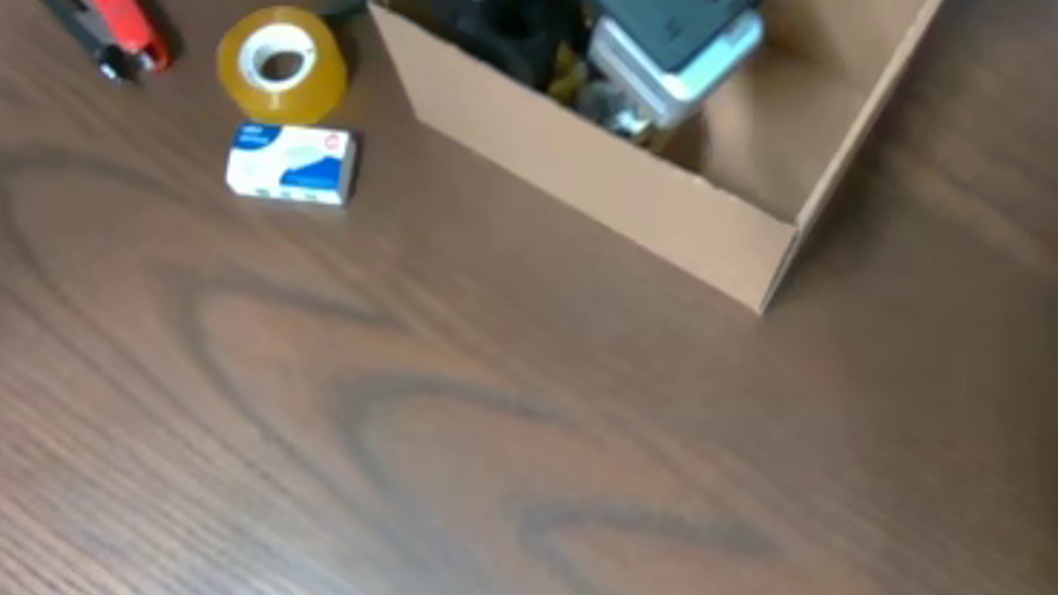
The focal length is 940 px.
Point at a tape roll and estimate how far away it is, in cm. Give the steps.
Position in the image: (280, 64)
Edge pixels: (238, 22), (326, 110)
Span in pixels = √((326 - 238)² + (110 - 22)²) = 124 px
True span ≈ 5.7 cm
Depth = focal length · true span / span in pixels = 940 · 5.7 / 124 = 43.2 cm
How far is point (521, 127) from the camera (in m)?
0.394
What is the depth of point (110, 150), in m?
0.441
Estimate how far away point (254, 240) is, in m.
0.433
